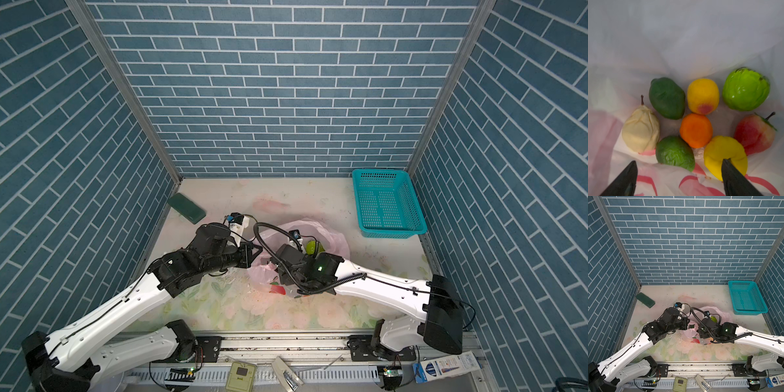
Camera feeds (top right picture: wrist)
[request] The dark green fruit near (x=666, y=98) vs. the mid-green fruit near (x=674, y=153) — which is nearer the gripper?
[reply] the mid-green fruit
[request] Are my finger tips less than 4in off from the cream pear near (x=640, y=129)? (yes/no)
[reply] no
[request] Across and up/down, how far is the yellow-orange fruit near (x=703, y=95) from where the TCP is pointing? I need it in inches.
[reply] right: 1.9in, up: 0.3in
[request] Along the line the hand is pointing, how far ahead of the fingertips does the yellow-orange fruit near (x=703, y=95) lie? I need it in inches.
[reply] roughly 4.6in
